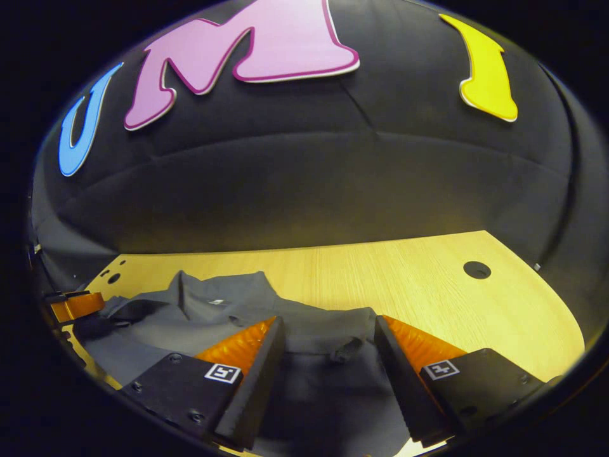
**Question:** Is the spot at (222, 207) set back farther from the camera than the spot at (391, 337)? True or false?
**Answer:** true

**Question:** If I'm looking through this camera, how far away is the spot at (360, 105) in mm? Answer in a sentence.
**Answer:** The camera's distance to the spot at (360, 105) comes out to 208mm.

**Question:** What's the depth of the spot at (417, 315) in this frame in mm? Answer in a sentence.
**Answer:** The spot at (417, 315) appears at a camera distance of 219mm.

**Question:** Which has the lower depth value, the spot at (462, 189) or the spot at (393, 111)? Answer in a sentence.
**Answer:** Comparing how far the spot at (462, 189) and the spot at (393, 111) are from the camera, the nearer is the spot at (393, 111).

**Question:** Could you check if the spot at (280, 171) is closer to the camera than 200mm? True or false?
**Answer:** false

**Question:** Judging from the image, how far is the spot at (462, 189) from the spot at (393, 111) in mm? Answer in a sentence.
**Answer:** The actual distance between the spot at (462, 189) and the spot at (393, 111) is close to 207mm.

